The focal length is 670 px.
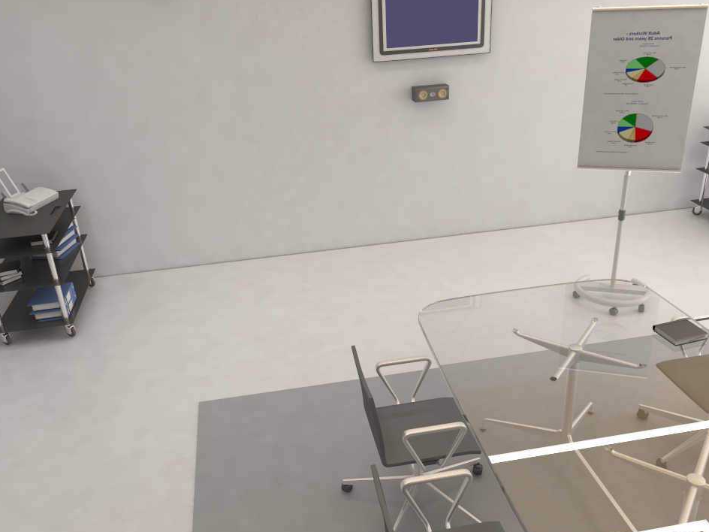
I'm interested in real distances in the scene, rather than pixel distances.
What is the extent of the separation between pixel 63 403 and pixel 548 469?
122 inches

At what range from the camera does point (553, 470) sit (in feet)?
8.10

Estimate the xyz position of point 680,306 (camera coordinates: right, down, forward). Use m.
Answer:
(2.40, 0.30, 4.94)

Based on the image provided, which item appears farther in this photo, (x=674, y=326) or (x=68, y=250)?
(x=68, y=250)

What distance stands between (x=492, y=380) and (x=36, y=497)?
95.5 inches

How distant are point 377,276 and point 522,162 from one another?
1791 mm

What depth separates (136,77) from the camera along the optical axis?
5.26 meters

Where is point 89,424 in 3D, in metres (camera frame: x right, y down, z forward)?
(-1.60, 0.95, 4.00)

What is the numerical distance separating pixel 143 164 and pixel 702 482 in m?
4.65

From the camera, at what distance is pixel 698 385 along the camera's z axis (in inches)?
114

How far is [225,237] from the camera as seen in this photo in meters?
5.95

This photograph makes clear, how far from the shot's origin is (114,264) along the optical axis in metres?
5.86

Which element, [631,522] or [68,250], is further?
[68,250]

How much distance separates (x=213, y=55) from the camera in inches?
208

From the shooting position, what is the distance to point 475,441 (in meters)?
3.08

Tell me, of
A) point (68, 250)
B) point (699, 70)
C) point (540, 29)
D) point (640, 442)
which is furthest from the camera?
point (699, 70)

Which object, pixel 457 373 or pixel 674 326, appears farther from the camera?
pixel 674 326

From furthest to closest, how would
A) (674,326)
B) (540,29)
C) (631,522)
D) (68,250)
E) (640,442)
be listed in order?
(540,29) → (68,250) → (674,326) → (640,442) → (631,522)

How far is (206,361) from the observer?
457cm

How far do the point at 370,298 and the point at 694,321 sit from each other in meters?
2.48

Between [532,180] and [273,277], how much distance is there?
2592 mm

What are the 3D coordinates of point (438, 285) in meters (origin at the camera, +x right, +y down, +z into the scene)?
(0.69, 0.16, 5.42)

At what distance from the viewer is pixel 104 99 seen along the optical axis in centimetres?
528
